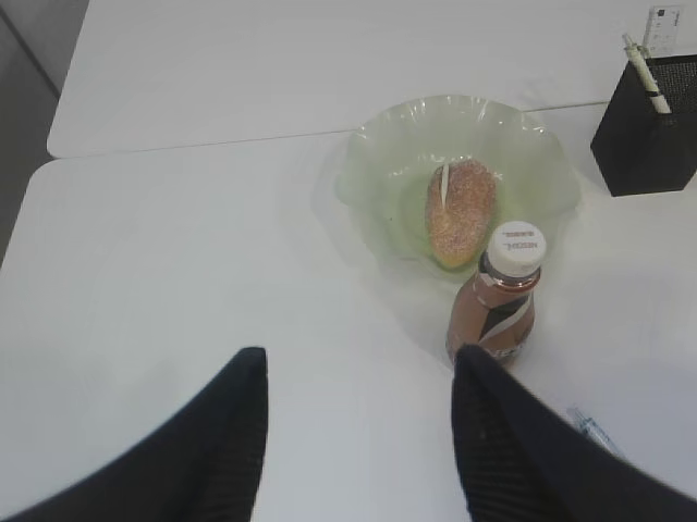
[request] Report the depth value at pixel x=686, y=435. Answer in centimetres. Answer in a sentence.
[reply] From where the picture was taken, pixel x=686, y=435 is about 40.1 centimetres away.
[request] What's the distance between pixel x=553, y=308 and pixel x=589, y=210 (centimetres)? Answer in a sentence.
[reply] From pixel x=553, y=308 to pixel x=589, y=210 it is 12.0 centimetres.
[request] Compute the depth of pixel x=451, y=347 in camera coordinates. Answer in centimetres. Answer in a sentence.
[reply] Pixel x=451, y=347 has a depth from the camera of 42.5 centimetres.
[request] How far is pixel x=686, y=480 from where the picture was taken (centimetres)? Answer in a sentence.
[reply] The depth of pixel x=686, y=480 is 38.4 centimetres.
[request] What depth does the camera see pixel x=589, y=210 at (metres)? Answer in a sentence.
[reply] In this image, the depth of pixel x=589, y=210 is roughly 0.525 metres.
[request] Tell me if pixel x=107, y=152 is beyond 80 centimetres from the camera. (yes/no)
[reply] No
